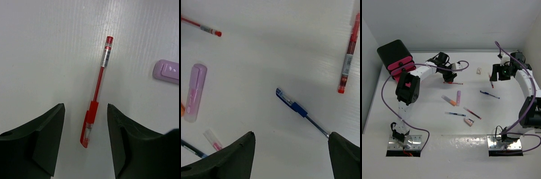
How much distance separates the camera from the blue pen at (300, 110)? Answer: 0.292 m.
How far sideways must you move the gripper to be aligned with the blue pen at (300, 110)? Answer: 0.013 m right.
